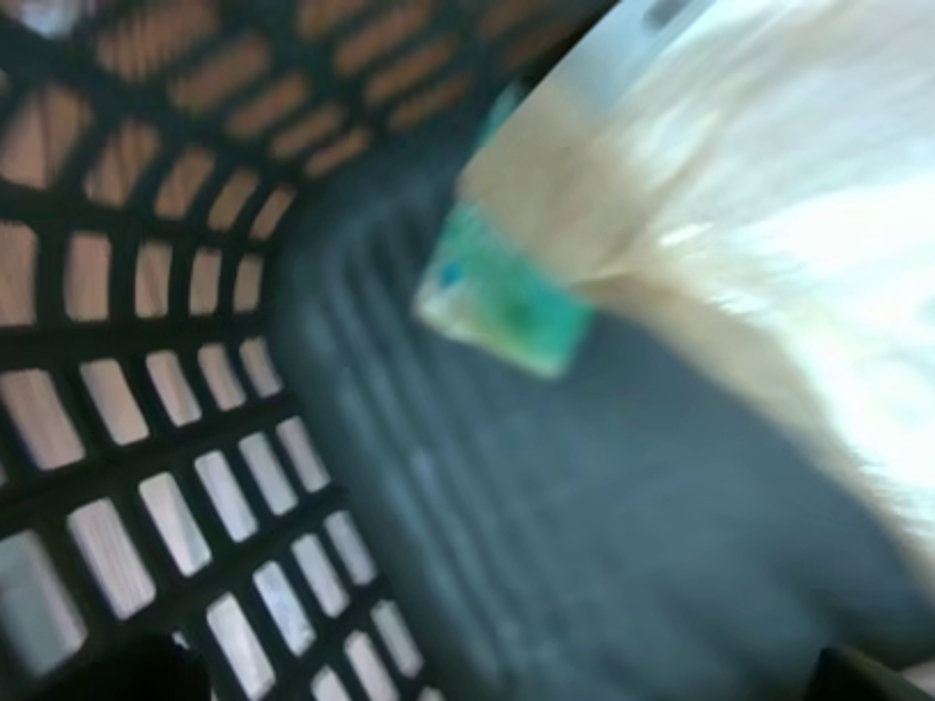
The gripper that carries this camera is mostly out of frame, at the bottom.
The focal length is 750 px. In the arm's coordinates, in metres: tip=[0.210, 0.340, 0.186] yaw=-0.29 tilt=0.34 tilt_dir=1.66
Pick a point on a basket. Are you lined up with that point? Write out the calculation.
Basket: pixel (508, 598)
Spot straight below the gripper: (559, 446)
Gap right in the picture ≈ -0.017 m
Gap up in the picture ≈ -0.056 m
Picture right, in the arm's axes = (cos(yaw), sin(yaw)) = (cos(-0.29), sin(-0.29)) = (0.958, -0.286)
Picture up, in the arm's axes = (-sin(yaw), cos(yaw)) = (0.286, 0.958)
Move = gap right * picture right + gap up * picture up = -0.017 * (0.958, -0.286) + (-0.056) * (0.286, 0.958) = (-0.032, -0.049) m
New position = tip + move = (0.210, 0.340) + (-0.032, -0.049) = (0.178, 0.291) m
Length of the move = sqrt((-0.032)^2 + (-0.049)^2) = 0.059 m
Lined up (within 0.02 m)? 0.059 >= 0.02, so no
